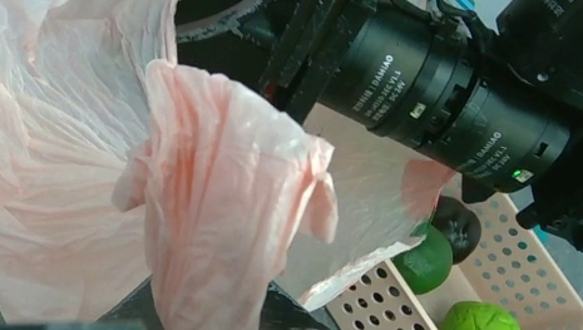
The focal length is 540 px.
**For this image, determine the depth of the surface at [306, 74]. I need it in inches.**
Around 8.0 inches.

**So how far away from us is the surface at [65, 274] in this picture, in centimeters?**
19.3 centimeters or so.

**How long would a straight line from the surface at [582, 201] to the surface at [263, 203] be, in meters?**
I'd say 0.209 meters.

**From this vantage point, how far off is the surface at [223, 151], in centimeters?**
I'd say 7.6 centimeters.

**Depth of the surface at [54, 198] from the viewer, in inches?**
About 7.4 inches from the camera.

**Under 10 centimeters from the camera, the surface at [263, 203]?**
yep

